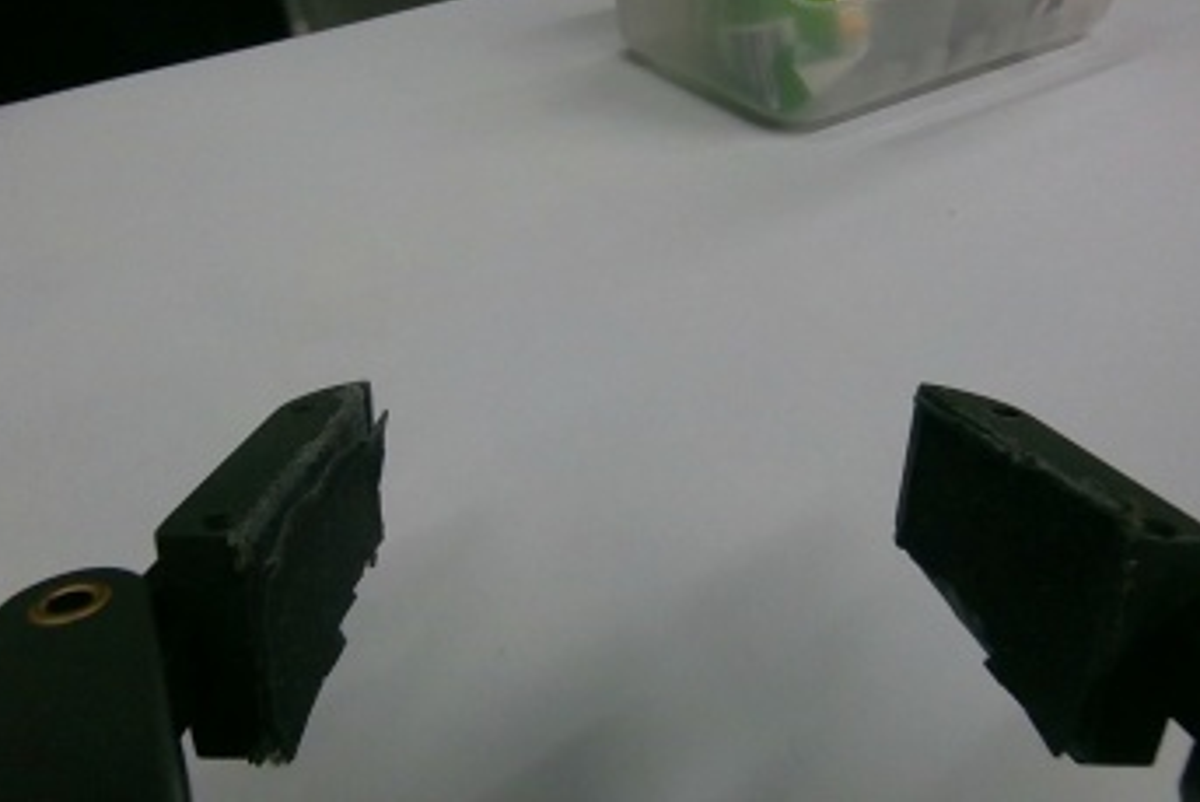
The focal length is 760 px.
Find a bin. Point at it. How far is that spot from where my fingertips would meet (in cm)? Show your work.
Where the fingertips would meet: at (642, 425), depth: about 11.2 cm
Bin: at (743, 68), depth: about 29.9 cm
Forward = object depth - fingertip depth = 29.9 - 11.2 = 18.7 cm
Right of the fingertips: about 5.8 cm
Down from the fingertips: about -13.0 cm
Total distance = sqrt(forward^2 + right^2 + down^2) = sqrt(18.7^2 + 5.8^2 + (-13.0)^2) = 23.5 cm
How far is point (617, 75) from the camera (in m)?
0.357
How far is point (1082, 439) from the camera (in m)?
0.179
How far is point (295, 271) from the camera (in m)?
0.244
